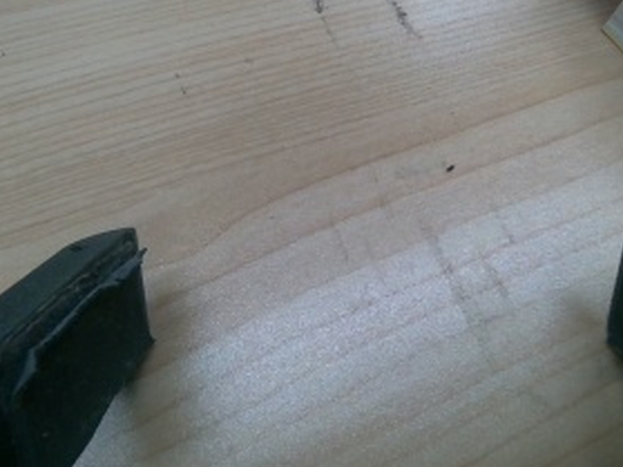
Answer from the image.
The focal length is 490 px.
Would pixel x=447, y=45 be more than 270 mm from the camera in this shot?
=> no
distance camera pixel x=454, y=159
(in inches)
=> 4.5 in
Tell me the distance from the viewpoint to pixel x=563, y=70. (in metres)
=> 0.124 m
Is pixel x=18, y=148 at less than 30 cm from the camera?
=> yes
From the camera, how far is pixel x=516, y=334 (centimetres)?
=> 9.6 cm
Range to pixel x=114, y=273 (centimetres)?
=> 7.7 cm
